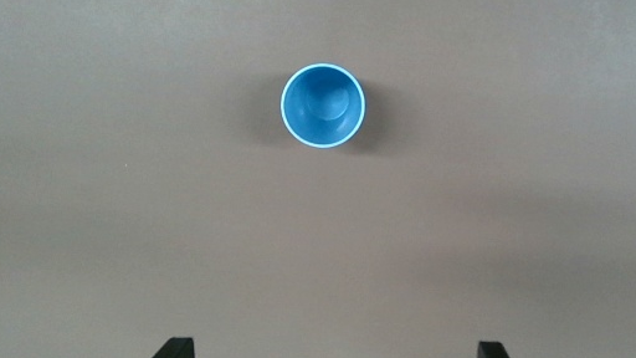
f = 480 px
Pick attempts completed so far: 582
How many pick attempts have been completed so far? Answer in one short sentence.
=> 582 pick attempts have been completed so far.
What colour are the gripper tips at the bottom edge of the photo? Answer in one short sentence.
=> The gripper tips are black.
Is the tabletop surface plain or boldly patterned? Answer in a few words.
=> Plain, no bold pattern
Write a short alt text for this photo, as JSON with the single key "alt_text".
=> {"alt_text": "Top-down view of a single round cup on a plain surface, with two gripper tips at the bottom edge"}
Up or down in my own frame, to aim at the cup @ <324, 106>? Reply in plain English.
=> The gripper, to aim squarely at the cup @ <324, 106>, must move in the image up.
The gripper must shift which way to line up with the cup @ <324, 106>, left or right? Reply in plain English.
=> Relative to the gripper, the cup @ <324, 106> is on the left.
